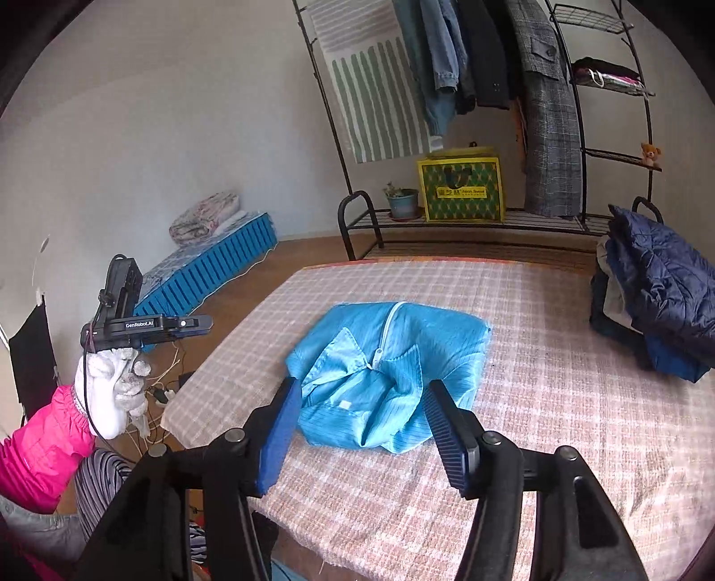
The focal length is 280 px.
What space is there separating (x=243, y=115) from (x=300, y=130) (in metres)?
0.60

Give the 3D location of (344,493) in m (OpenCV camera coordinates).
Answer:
(-0.020, 0.220, 0.280)

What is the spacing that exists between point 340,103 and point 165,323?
1.20m

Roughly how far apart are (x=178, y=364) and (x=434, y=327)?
1.37 meters

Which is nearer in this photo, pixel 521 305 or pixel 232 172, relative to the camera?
pixel 521 305

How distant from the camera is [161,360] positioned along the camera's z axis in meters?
1.27

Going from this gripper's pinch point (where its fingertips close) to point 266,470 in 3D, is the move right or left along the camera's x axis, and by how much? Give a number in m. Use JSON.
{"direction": "left", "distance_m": 0.030}

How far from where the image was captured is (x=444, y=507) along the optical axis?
0.24 meters

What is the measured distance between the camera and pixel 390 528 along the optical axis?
9.21 inches

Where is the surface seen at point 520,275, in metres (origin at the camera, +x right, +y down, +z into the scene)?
(0.353, -0.078, 0.534)

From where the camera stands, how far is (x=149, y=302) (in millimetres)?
1405

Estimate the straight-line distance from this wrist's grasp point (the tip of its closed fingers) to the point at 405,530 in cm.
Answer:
23.2

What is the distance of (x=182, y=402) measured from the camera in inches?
21.14

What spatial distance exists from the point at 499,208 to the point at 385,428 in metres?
0.97

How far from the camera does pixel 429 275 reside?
2.080 ft

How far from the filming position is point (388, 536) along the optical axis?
0.739 ft

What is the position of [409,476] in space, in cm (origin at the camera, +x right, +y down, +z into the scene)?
(5.8, 19.9, 28.5)

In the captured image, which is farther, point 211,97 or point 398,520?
point 211,97

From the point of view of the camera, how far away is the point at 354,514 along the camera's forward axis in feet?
0.83

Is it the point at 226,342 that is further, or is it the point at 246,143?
the point at 246,143

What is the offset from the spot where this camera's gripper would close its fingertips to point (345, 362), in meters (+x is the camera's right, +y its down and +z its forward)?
(-0.023, 0.037, 0.264)

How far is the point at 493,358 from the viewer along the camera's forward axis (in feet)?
1.27

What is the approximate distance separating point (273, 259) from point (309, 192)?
57.1 centimetres

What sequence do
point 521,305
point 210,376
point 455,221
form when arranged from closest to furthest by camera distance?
point 521,305
point 210,376
point 455,221

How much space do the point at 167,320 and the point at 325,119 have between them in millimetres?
1702

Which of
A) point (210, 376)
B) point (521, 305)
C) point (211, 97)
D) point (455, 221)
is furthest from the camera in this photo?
point (211, 97)

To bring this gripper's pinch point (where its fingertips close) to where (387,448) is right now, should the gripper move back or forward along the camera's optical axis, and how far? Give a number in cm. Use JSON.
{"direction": "forward", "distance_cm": 18.3}
